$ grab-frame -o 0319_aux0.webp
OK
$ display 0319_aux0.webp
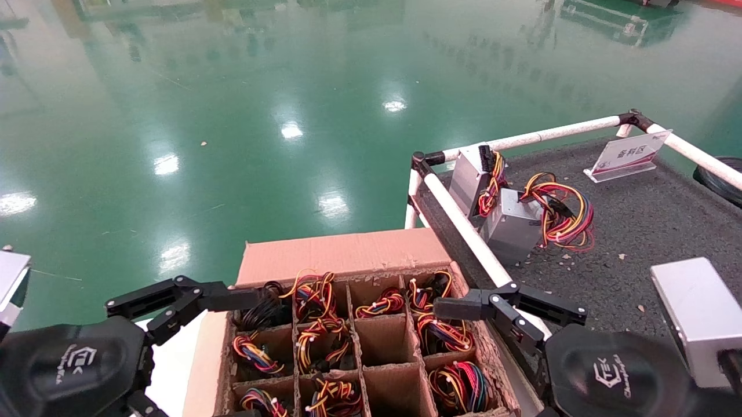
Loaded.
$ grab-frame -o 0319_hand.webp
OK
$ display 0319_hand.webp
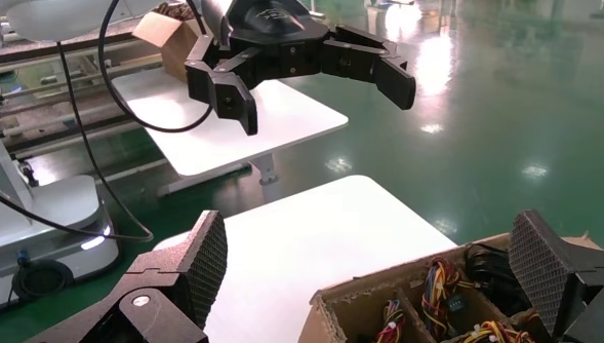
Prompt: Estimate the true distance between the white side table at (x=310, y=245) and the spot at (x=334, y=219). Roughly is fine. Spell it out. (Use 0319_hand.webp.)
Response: one hundred two millimetres

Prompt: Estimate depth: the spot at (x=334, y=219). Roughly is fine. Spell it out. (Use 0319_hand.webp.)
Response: one thousand millimetres

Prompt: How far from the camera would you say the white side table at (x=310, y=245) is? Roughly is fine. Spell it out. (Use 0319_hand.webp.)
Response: nine hundred thirty millimetres

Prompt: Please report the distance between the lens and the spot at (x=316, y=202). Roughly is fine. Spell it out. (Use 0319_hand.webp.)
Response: one thousand sixty-eight millimetres

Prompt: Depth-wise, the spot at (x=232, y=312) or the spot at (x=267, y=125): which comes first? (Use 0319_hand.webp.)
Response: the spot at (x=232, y=312)

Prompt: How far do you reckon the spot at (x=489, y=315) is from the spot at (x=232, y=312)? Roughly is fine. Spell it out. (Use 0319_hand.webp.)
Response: four hundred sixty-nine millimetres

